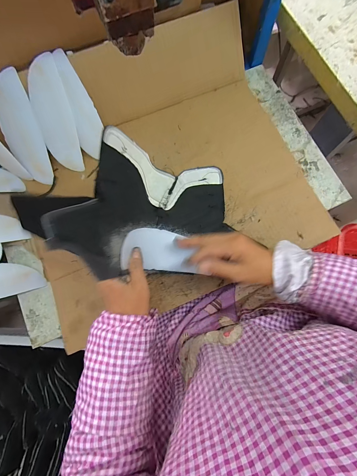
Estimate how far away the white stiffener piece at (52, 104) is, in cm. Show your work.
Edges: (40, 54), (79, 172)
Actual size ≈ 23.3 cm
Size in pixels = √((79 − 40)² + (172 − 54)²) = 124 px
Focal length ≈ 230 px
Distance from the camera = focal length × actual size ÷ size in pixels = 230 × 23.3 ÷ 124 = 43.2 cm
